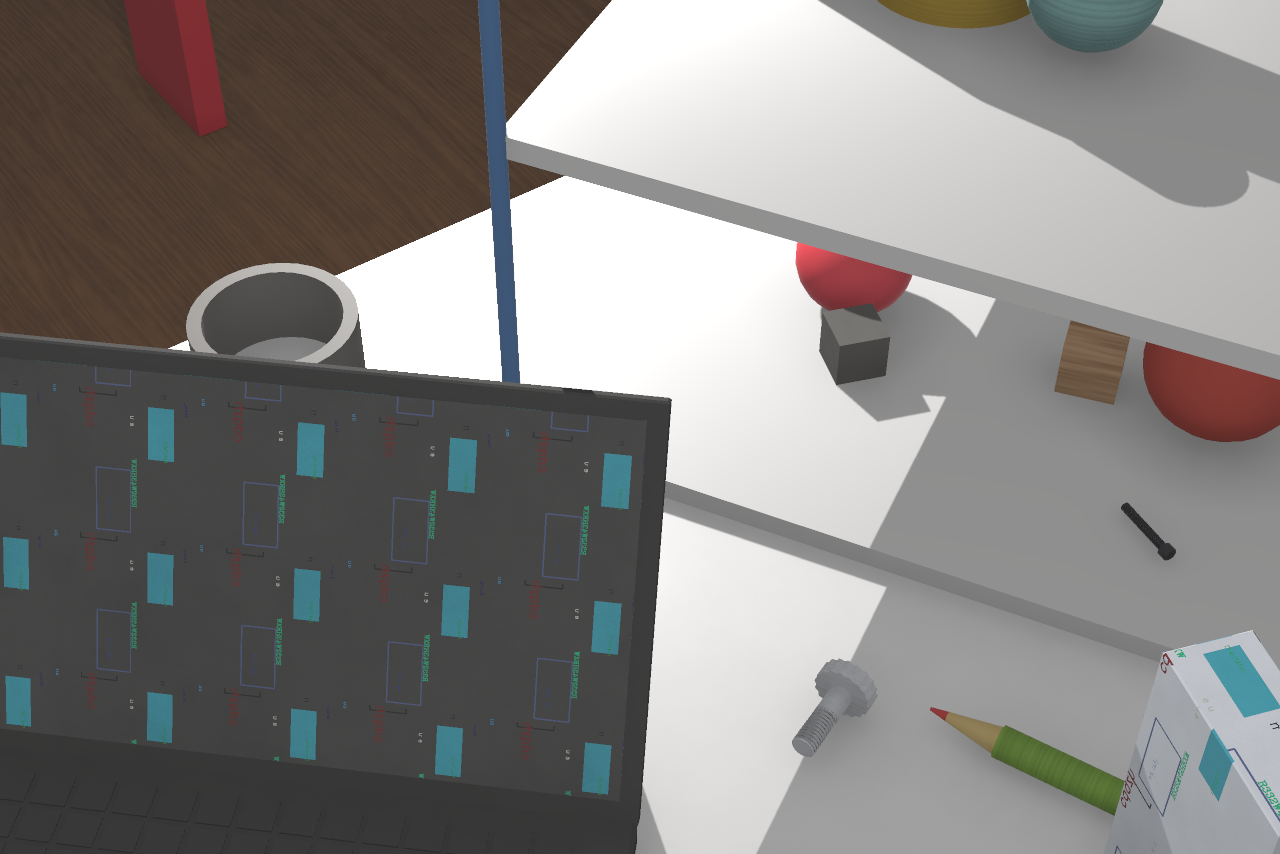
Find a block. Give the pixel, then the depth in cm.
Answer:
(854, 344), 106.2 cm

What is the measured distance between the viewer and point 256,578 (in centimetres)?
87.0

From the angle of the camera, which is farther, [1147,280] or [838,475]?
[838,475]

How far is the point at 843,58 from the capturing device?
3.164ft

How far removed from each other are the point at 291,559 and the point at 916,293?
0.43m

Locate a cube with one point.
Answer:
(1091, 363)

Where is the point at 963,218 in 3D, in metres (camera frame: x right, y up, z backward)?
(0.143, 0.092, -0.876)

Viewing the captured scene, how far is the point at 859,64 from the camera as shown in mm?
961

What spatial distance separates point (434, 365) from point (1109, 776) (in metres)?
0.44

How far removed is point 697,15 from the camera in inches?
39.02

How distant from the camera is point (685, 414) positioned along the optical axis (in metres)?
1.06

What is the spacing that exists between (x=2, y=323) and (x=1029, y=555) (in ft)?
5.92

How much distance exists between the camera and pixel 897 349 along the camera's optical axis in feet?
3.61

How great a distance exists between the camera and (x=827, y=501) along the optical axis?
3.340 feet

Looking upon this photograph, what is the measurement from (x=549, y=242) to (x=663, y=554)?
25.9cm

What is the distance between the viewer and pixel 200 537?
86.8cm

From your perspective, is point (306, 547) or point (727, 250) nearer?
point (306, 547)

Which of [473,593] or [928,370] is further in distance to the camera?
[928,370]

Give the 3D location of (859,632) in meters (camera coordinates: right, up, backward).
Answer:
(0.108, -0.101, -0.972)
